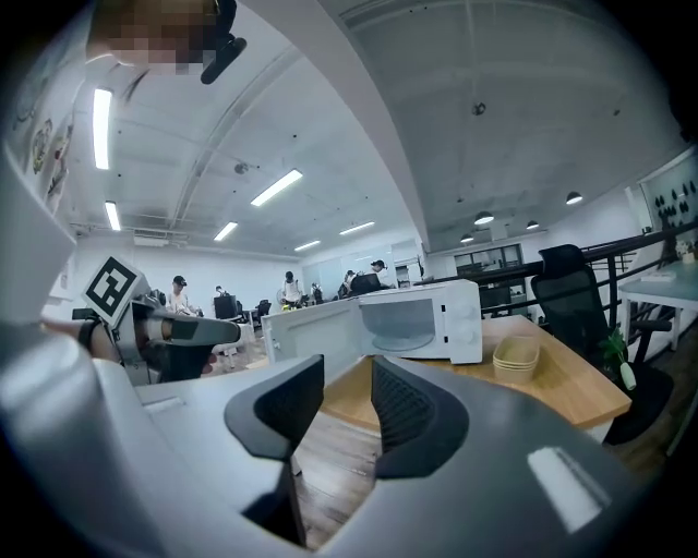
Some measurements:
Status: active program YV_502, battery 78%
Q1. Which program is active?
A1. YV_502

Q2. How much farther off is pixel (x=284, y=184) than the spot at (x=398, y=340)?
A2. About 5.6 ft.

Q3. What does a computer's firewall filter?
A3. Network traffic

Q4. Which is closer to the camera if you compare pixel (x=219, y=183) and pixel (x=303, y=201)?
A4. Pixel (x=219, y=183).

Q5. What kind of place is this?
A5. An open indoor office or workshop

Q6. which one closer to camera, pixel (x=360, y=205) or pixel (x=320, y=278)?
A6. Pixel (x=360, y=205).

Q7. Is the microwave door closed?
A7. No, the microwave door is open.

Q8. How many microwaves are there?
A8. One

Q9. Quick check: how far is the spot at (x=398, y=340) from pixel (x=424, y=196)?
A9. About 13.5 ft.

